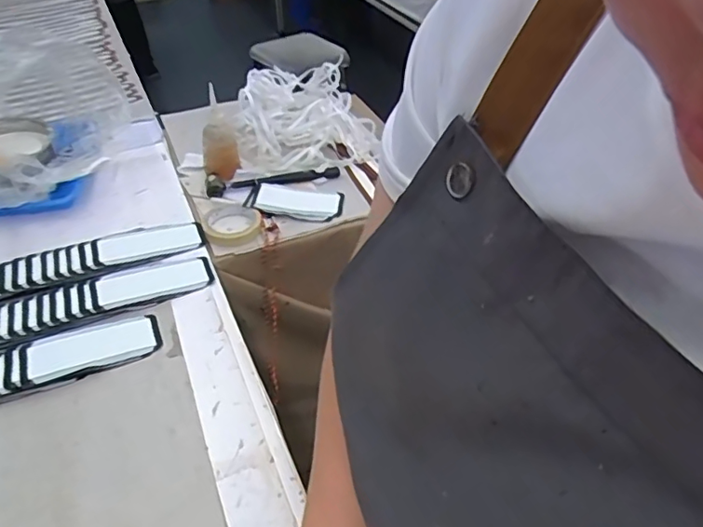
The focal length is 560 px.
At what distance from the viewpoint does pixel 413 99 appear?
0.953 ft

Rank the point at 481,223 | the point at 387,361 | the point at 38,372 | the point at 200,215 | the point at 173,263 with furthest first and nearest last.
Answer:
1. the point at 200,215
2. the point at 173,263
3. the point at 38,372
4. the point at 387,361
5. the point at 481,223

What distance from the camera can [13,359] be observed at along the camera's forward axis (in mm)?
700

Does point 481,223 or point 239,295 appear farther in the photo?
point 239,295

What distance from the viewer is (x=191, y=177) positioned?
1043 mm

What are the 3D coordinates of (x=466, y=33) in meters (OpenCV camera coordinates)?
(0.051, -0.102, 0.246)

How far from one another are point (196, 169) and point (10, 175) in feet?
1.02

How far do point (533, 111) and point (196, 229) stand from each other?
0.76 metres

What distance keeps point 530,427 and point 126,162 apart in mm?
1002

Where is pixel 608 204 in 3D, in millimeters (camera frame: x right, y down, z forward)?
(83, -19, 178)

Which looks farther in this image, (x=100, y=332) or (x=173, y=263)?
(x=173, y=263)

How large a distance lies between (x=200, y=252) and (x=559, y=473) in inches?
28.99

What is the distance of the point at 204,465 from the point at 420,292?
445 millimetres

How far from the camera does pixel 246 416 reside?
641mm

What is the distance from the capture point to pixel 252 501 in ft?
1.85

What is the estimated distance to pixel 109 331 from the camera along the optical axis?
0.74 meters

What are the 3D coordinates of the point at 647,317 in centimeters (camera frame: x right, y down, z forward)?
(10.1, 1.9, 18.8)

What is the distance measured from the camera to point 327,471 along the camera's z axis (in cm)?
40.4

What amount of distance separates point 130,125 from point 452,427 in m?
1.06

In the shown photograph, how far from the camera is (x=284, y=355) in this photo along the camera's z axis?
3.479 ft

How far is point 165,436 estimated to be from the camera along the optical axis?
0.63 metres

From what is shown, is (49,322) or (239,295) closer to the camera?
(49,322)

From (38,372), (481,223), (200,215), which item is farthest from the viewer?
(200,215)
